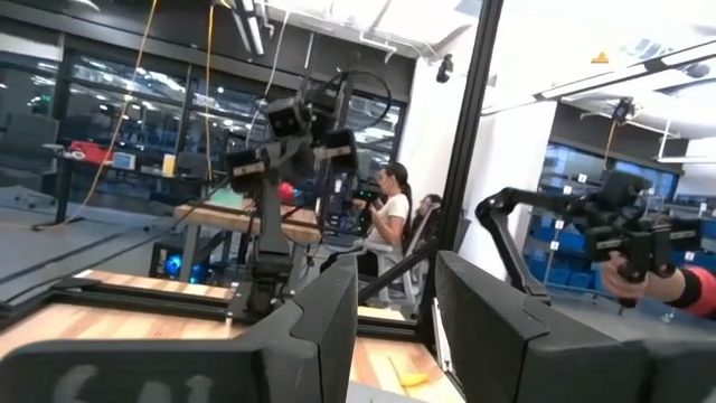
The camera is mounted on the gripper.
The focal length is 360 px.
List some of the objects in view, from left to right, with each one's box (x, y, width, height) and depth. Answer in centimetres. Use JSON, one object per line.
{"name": "wooden workbench", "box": [0, 271, 463, 132], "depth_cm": 67.6}
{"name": "office chair", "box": [0, 114, 59, 94], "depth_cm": 362.2}
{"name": "office chair", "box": [149, 151, 59, 64], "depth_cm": 357.7}
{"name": "wooden workbench", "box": [173, 198, 148, 46], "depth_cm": 194.5}
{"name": "blue storage bin", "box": [533, 226, 22, 16], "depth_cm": 492.5}
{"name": "blue storage bin", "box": [547, 268, 24, 17], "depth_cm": 493.7}
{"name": "blue storage bin", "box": [568, 272, 26, 17], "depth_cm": 497.4}

